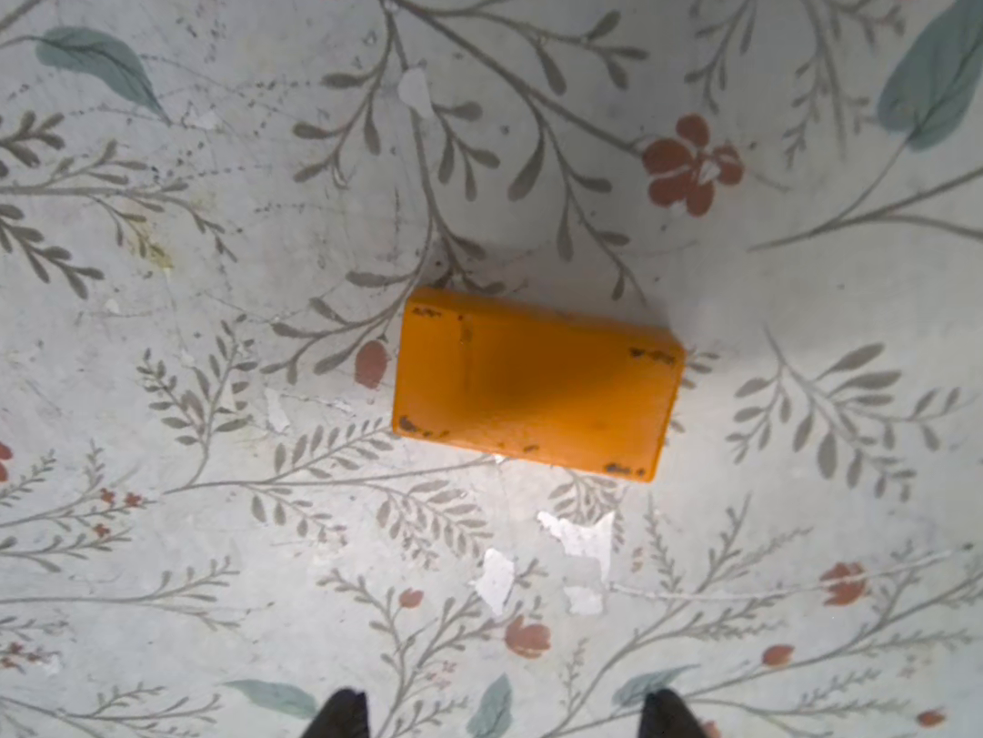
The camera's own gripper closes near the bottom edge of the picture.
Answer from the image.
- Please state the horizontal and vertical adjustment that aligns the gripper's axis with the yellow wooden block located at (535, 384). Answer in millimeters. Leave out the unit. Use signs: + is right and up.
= [7, 29]
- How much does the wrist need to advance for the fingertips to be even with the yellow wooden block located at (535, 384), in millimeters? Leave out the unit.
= 50
